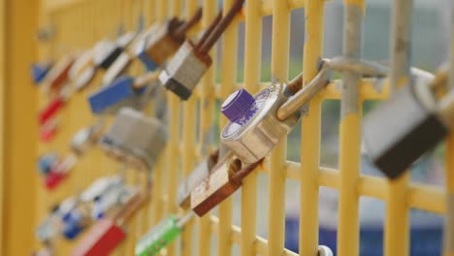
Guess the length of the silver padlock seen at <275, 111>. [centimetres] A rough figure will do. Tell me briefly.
Roughly 8 cm.
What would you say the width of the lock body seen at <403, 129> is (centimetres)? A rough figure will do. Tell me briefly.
4 cm, roughly.
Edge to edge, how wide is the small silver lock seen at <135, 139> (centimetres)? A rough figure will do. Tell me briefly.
About 4 cm, judging by the image.
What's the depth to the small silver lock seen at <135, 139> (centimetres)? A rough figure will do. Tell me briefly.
Maybe 71 cm.
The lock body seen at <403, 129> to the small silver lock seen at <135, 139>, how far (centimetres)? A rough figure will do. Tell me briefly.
Around 33 cm, point to point.
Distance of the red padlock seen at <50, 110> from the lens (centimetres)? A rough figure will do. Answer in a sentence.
Its depth is about 108 cm.
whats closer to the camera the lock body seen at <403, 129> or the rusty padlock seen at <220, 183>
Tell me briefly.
Closer: the lock body
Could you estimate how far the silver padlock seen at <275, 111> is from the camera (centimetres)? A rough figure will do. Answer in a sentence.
The camera is 50 cm from the silver padlock seen at <275, 111>.
